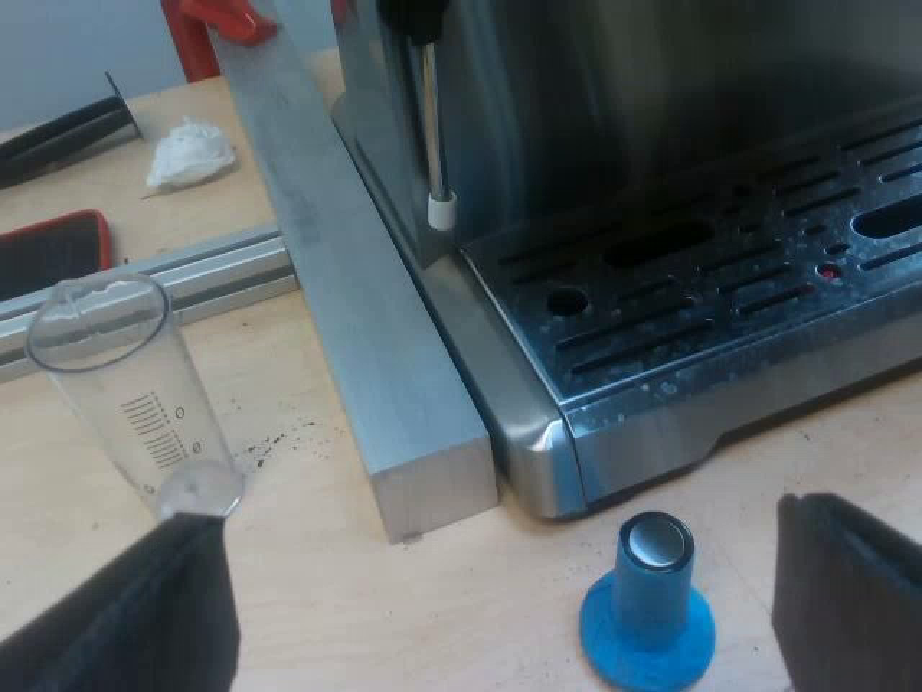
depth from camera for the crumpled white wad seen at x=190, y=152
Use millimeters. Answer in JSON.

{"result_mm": 567}

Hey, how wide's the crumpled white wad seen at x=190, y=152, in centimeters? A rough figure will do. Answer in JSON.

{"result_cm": 5}

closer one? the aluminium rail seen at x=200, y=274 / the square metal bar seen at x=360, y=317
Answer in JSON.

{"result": "square metal bar"}

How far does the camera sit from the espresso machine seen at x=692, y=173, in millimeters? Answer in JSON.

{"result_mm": 446}

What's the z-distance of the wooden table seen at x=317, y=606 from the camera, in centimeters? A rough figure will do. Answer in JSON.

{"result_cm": 36}

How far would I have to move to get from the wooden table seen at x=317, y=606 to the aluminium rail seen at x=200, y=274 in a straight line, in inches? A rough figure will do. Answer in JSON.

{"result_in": 8}

